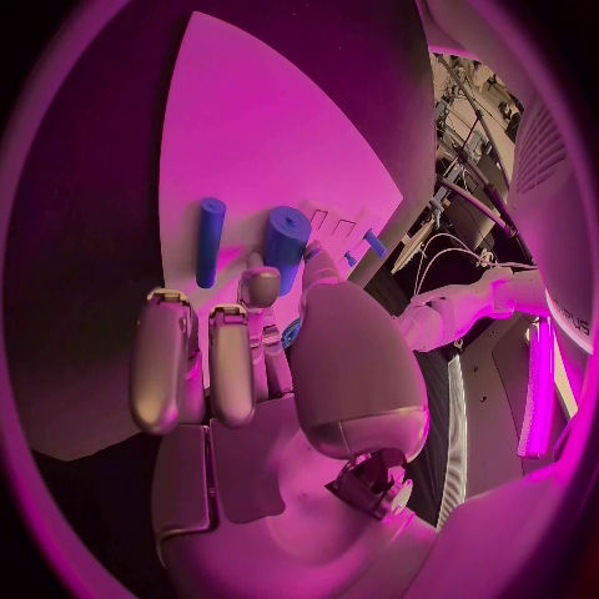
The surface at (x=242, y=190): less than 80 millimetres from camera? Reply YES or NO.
NO
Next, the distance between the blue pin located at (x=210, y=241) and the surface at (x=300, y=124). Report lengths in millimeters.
around 84 millimetres
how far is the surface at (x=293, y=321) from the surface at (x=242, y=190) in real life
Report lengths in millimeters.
around 279 millimetres
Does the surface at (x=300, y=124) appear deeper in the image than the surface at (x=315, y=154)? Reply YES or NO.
NO
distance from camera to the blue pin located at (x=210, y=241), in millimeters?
around 89 millimetres
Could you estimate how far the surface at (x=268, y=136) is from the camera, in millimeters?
around 82 millimetres
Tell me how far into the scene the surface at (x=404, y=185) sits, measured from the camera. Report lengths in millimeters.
around 259 millimetres
